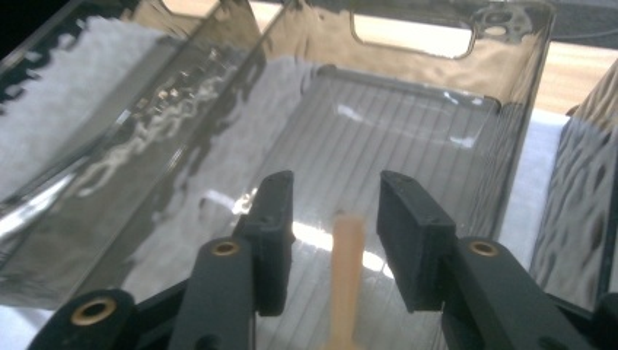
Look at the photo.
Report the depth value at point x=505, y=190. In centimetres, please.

12.5

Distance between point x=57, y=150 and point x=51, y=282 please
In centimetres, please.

17.1

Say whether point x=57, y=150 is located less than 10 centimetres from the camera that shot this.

nope

